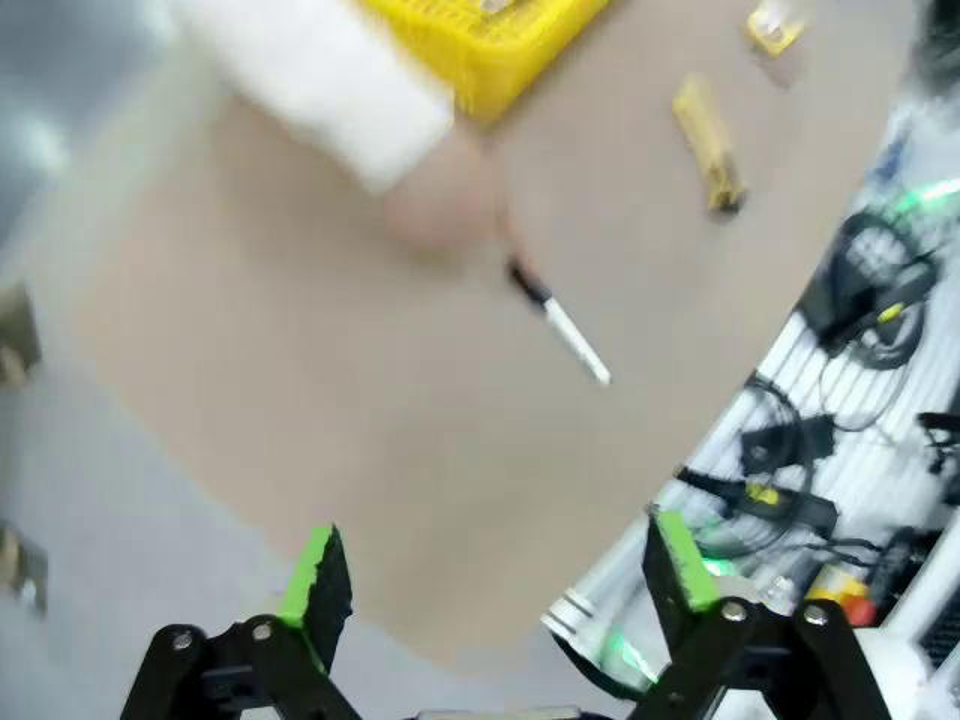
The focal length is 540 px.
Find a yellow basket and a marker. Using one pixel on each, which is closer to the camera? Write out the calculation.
Yellow basket: pixel (485, 53), depth ≈ 33.2 cm
Marker: pixel (534, 291), depth ≈ 46.4 cm
Comparison: 33.2 < 46.4
Closer: yellow basket
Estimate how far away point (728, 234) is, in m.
0.474
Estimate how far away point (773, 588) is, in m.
0.571
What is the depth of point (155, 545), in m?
1.341
